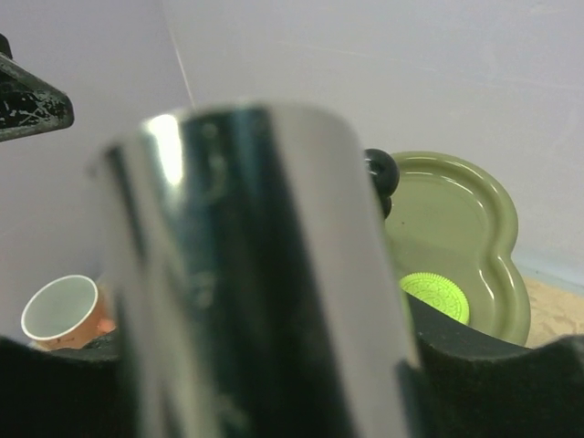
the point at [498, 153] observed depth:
46.1 cm.
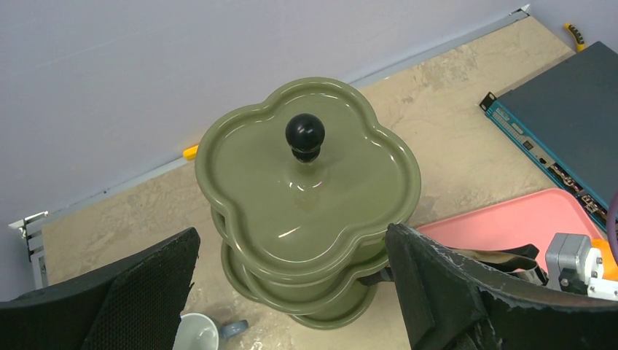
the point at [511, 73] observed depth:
65.8 cm.
